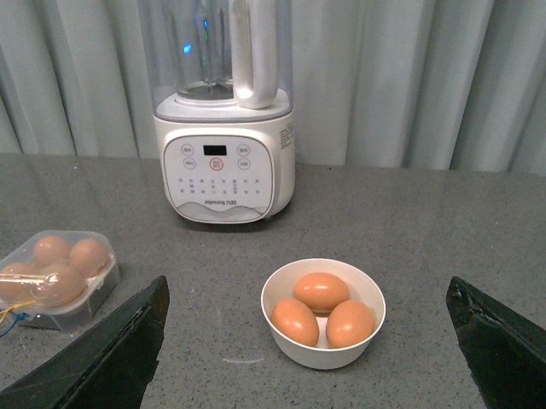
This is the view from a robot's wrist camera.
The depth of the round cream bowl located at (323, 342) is 32.9 cm.
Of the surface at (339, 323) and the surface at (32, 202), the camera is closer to the surface at (339, 323).
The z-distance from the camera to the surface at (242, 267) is 43.9 cm.
